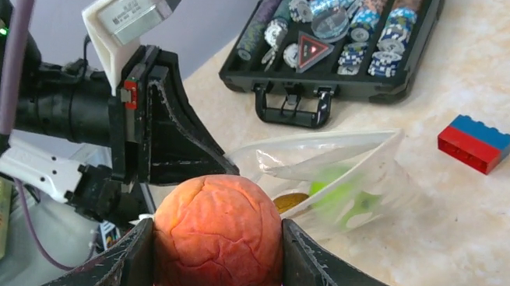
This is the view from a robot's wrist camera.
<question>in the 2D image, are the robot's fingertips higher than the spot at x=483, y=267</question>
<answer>Yes.</answer>
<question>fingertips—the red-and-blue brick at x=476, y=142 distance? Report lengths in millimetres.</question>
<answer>Roughly 377 mm.</answer>
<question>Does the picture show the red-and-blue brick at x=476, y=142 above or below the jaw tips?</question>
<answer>Above.</answer>
